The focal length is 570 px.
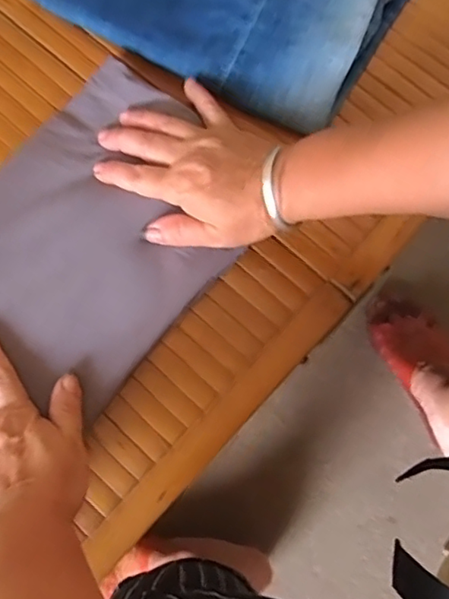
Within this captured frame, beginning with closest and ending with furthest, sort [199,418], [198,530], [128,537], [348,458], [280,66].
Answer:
[128,537] → [199,418] → [280,66] → [198,530] → [348,458]

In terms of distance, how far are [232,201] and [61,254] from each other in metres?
0.13

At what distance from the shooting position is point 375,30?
501 millimetres

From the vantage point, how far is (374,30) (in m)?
0.50

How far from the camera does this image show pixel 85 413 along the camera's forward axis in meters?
0.39

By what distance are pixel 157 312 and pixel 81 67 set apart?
0.733ft

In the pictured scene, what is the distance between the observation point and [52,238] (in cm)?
41.4

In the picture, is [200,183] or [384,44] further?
[384,44]

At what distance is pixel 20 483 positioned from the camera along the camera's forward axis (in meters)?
0.32

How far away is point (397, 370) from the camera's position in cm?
73.8

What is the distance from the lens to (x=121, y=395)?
1.314ft

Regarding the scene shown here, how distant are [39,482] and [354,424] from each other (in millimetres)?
507

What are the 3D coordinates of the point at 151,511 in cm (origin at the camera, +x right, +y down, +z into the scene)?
(-4.9, 14.2, 37.3)

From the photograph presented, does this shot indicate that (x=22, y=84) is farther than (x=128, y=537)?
Yes

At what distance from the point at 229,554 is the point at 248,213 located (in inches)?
16.00

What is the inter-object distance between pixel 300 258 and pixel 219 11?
8.32 inches

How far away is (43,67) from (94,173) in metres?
0.12

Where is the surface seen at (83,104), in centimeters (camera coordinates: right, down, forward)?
(-11.3, -15.5, 45.4)

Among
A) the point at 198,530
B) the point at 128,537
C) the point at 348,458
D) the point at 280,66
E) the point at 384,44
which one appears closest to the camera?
the point at 128,537

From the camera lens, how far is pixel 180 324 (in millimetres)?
421

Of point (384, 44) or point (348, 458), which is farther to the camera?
point (348, 458)

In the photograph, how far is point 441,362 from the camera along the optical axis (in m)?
0.73

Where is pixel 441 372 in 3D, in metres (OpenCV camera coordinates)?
(0.255, 0.088, 0.710)
